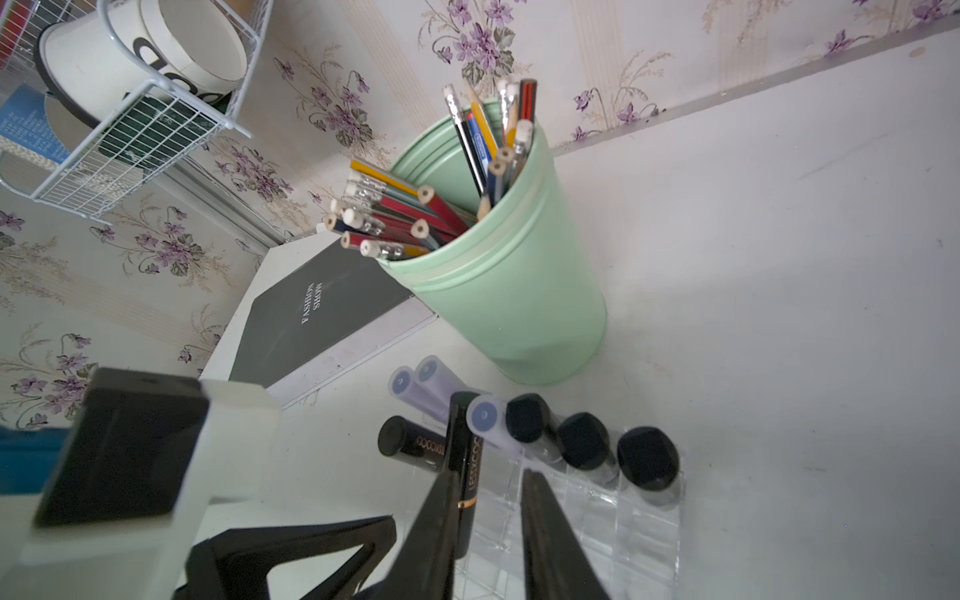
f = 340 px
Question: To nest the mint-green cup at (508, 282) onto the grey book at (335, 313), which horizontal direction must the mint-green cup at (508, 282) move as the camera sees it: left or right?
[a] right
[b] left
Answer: b

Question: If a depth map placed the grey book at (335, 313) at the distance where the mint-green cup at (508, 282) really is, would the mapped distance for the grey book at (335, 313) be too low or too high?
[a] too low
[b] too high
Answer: a

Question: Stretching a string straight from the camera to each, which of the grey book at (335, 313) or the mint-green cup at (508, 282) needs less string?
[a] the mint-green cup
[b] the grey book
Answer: a

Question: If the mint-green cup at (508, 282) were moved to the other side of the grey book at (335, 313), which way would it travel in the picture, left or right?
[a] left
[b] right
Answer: a

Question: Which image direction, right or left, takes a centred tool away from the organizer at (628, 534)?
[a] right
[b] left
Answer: b

